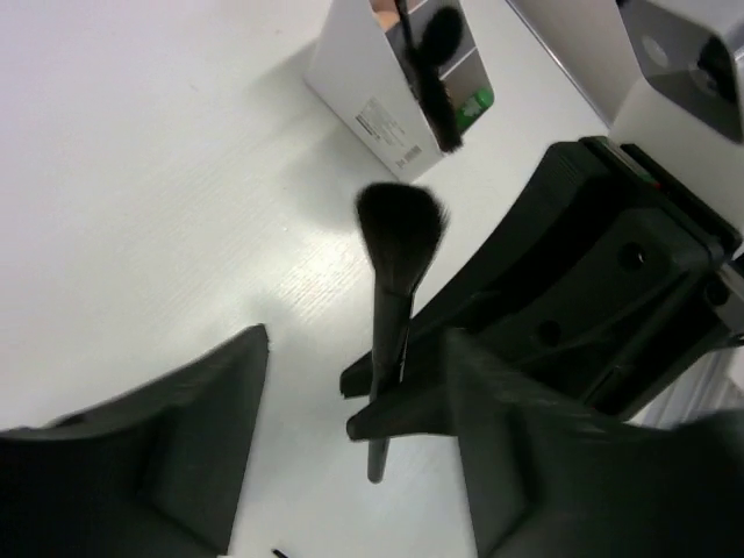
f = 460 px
I need the approach-axis distance from the fingertips to the white box. Report lengths in inches. Answer "None" if you can't see it. 10.9 inches
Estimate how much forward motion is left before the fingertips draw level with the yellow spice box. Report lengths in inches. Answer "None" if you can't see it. None
